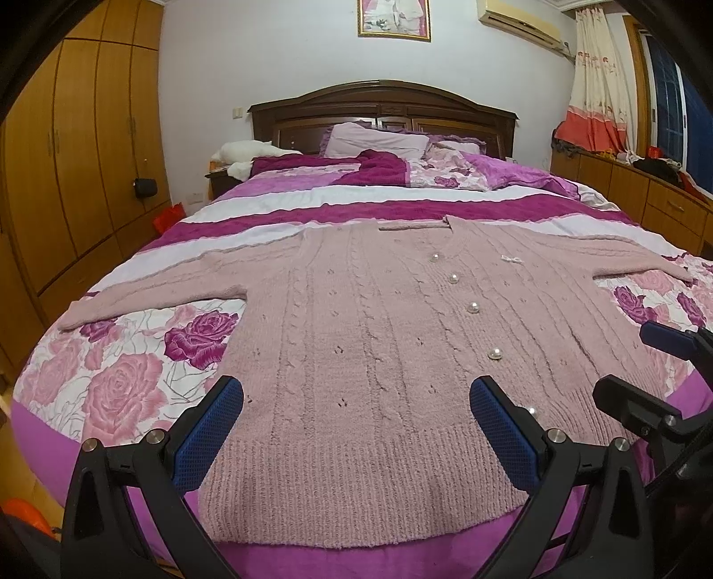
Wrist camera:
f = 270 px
Give the depth of the headboard at 383,106 relative to the camera. Use centimeters. Answer in JSON.
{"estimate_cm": 168.9}
Say the depth of the pink cardigan at 356,338. Use centimeters. Answer in JSON.
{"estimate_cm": 23.8}
From this vantage point, how far off is pixel 487,191 in centimeters? Answer in JSON.
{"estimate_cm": 78.5}
Depth of pixel 282,352 from the viewer in centimeters? Answer in JSON.
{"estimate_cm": 22.3}
How much farther away does pixel 387,307 sit than pixel 204,450 in centimeters? Answer in JSON.
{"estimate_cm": 20.5}
how far pixel 282,352 from the pink cardigan at 356,338
Use centimeters. Answer in JSON.
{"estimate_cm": 6.6}
Please determine how far apart pixel 345,154 and the headboard at 383,106 are. Use centimeters. Answer in JSON.
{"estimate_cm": 54.1}
Using depth, how far is pixel 391,107 from pixel 387,307 in centimeters? Answer in JSON.
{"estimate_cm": 205.1}
